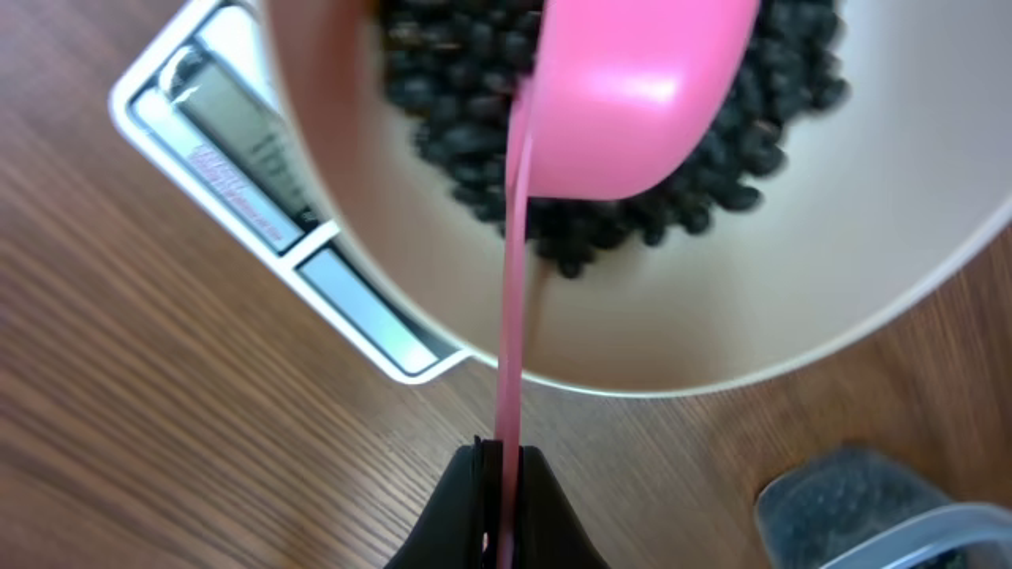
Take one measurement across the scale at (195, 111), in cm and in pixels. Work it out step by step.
True span ≈ 12.4 cm
Edges: (164, 30), (355, 345)
Apparent span = √((355 − 164)² + (345 − 30)²) = 368 px
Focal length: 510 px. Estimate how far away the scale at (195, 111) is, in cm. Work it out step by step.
Depth = focal length × true span ÷ apparent span = 510 × 12.4 ÷ 368 = 17.2 cm
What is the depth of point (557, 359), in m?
0.13
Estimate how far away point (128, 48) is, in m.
0.17
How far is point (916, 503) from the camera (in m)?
0.24
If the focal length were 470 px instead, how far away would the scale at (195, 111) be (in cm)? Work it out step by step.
Depth = focal length × true span ÷ apparent span = 470 × 12.4 ÷ 368 = 15.8 cm
